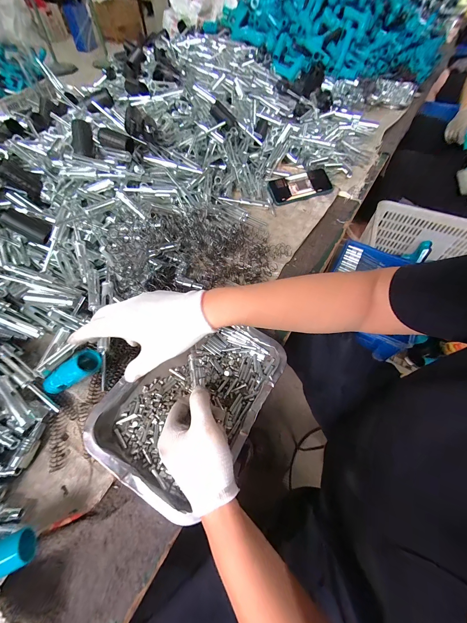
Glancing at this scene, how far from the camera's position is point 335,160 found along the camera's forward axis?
677mm

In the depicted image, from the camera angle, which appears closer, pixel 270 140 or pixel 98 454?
pixel 98 454

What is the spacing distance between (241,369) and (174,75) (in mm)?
786

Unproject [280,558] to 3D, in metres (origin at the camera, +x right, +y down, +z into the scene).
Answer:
(0.046, 0.247, 0.236)

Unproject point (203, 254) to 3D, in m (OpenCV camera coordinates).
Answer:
(-0.060, -0.115, 0.479)

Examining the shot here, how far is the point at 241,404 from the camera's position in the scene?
34.2cm

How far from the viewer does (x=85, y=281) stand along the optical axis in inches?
16.90

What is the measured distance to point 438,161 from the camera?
903 millimetres

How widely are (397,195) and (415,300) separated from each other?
3.369ft

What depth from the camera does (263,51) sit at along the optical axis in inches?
38.34

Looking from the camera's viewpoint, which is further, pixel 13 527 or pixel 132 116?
pixel 132 116

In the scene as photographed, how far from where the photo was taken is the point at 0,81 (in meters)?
1.55

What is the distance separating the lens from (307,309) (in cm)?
32.2

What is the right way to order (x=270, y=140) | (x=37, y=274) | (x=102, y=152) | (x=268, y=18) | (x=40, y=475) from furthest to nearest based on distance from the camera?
(x=268, y=18), (x=270, y=140), (x=102, y=152), (x=37, y=274), (x=40, y=475)

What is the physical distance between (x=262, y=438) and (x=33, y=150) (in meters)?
0.97

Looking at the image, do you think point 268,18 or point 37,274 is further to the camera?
point 268,18

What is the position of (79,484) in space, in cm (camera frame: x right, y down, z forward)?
(-19.4, 21.8, 29.8)

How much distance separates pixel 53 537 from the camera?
0.26 m

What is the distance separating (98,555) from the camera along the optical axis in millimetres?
263

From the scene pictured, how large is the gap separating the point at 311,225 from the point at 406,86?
40.66 inches

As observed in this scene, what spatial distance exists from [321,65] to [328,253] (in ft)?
3.18

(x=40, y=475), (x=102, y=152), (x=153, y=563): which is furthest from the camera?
(x=102, y=152)

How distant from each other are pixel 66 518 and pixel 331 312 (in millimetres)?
410
